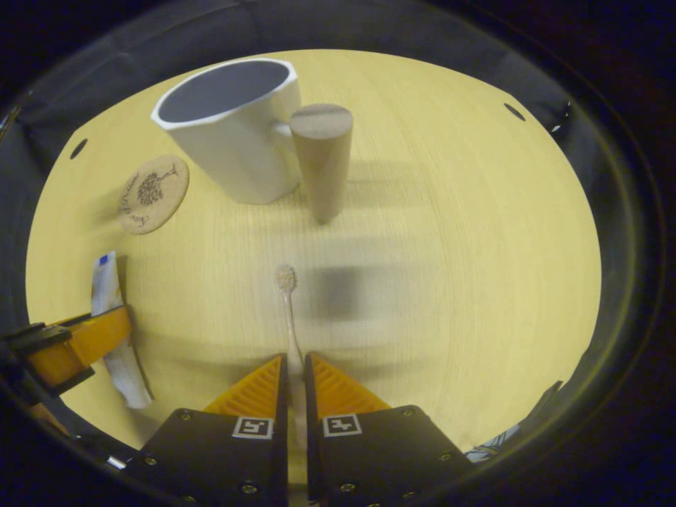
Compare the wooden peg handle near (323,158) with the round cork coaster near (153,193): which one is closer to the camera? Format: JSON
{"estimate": "wooden peg handle"}

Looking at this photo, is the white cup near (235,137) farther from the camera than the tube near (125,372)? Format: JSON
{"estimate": false}

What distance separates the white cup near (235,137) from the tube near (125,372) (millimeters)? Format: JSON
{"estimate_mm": 266}

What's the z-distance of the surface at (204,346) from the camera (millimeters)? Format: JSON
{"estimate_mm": 162}

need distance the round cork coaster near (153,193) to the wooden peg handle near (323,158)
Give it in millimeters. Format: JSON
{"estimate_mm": 221}

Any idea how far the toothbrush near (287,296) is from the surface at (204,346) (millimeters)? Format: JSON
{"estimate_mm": 97}

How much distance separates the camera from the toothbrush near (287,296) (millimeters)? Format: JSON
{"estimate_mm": 175}

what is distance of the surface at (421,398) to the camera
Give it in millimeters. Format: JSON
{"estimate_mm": 162}

